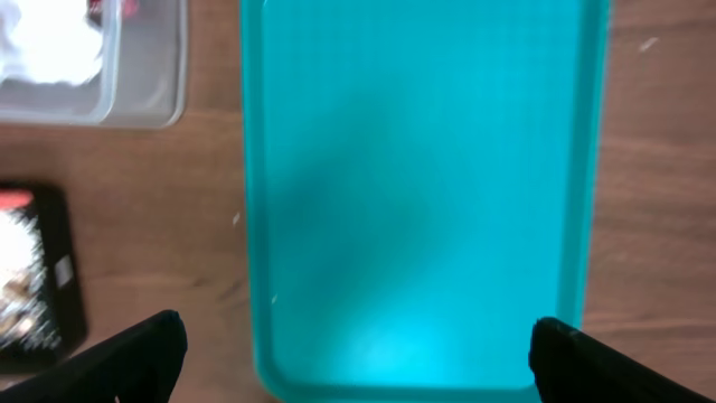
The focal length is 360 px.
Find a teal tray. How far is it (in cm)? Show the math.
Pixel: (421, 100)
Opposite edges: (247, 201), (591, 201)
Apparent size = 591 − 247 = 344 px
Actual size ≈ 30.6 cm
Distance = focal length × actual size ÷ apparent size = 360 × 30.6 ÷ 344 = 32.0 cm
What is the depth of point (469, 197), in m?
0.333
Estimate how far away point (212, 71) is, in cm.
33.0
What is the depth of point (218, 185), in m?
0.346
